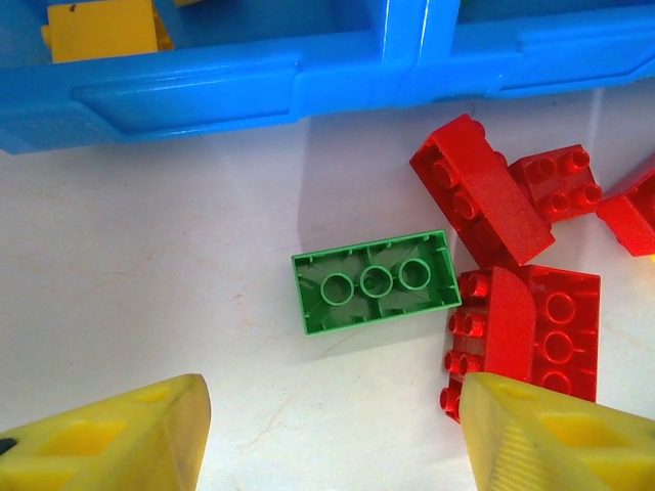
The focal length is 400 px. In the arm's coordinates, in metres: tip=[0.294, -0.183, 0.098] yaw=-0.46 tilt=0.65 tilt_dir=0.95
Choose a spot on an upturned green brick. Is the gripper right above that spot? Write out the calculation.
Upturned green brick: at (373, 280)
Going straight down, the gripper lands at: (312, 361)
Error right in the image ≈ 0.024 m
Error up in the image ≈ 0.033 m
Image right, in the arm's axes = (cos(yaw), sin(yaw)) = (cos(-0.46), sin(-0.46)) = (0.896, -0.444)
Image up, in the arm's axes = (-sin(yaw), cos(yaw)) = (0.444, 0.896)
Move = error right * image right + error up * image up = 0.024 * (0.896, -0.444) + 0.033 * (0.444, 0.896) = (0.036, 0.019) m
Goal = tip + move = (0.294, -0.183) + (0.036, 0.019) = (0.330, -0.164) m
Distance to move = sqrt(0.036^2 + 0.019^2) = 0.041 m
Lined up (within 0.02 m)? 0.041 >= 0.02, so no
